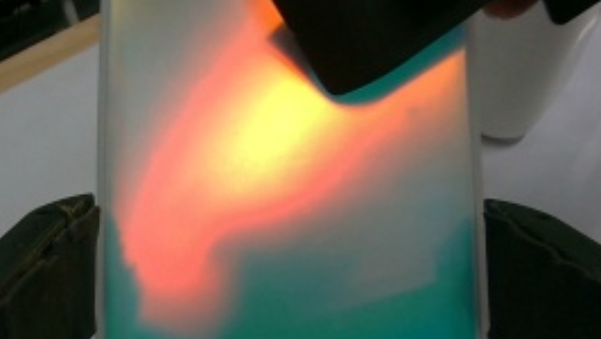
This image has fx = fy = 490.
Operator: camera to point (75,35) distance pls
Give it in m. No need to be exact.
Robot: 0.49
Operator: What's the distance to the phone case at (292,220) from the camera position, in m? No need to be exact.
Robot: 0.09
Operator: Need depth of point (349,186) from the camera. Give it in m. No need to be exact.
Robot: 0.10
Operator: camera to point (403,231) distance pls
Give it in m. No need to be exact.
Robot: 0.09
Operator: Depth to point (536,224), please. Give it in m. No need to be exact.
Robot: 0.09
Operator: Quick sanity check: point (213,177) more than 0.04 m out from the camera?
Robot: yes
